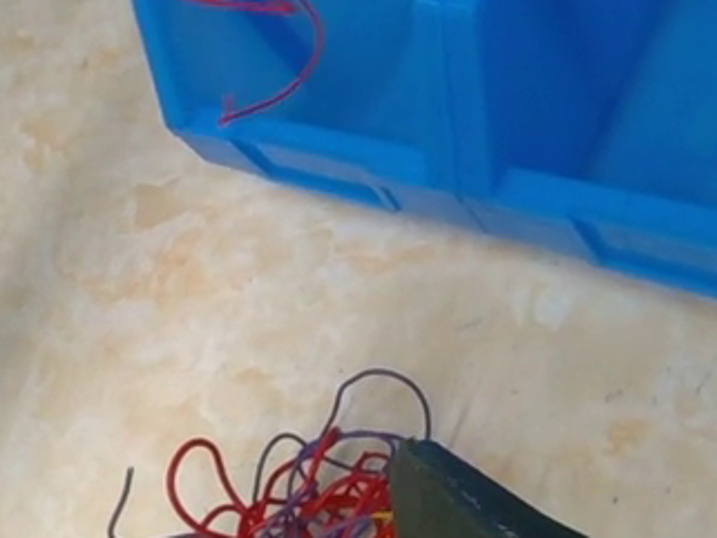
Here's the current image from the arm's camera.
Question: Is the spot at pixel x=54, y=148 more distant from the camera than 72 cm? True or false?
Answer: false

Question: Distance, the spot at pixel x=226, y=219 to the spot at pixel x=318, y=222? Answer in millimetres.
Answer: Just about 52 mm.

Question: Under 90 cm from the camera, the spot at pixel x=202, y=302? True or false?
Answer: true

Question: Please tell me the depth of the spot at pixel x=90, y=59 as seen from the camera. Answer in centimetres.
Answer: Roughly 57.1 cm.

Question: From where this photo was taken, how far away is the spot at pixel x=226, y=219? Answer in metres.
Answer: 0.464 m, roughly.

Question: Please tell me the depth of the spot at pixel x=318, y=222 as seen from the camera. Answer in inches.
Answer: Estimated at 17.3 in.

